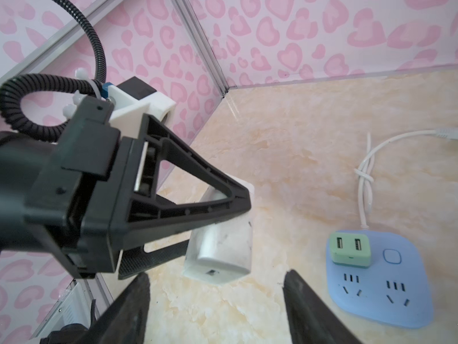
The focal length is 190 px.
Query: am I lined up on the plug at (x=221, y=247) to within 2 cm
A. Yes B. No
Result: A. Yes
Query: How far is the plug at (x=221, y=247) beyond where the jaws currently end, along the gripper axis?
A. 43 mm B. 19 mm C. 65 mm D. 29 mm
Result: D. 29 mm
